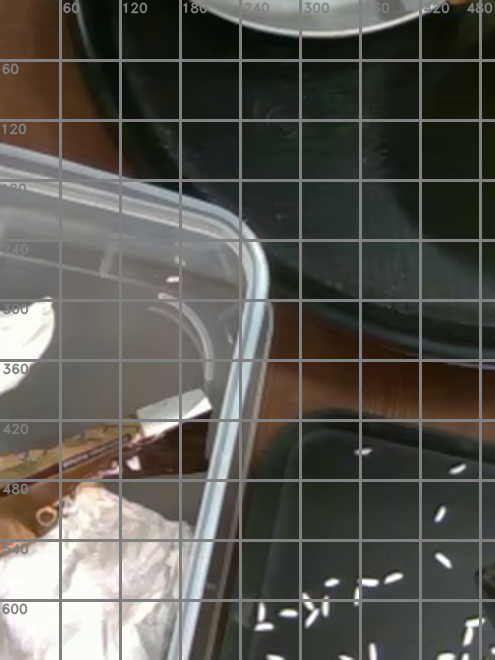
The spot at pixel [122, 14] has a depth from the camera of 29 centimeters.
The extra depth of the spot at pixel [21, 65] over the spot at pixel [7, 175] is 11 centimeters.
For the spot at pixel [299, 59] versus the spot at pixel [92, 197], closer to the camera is the spot at pixel [92, 197].
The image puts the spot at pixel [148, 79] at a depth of 29 centimeters.
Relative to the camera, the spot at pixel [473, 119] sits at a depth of 29 centimeters.
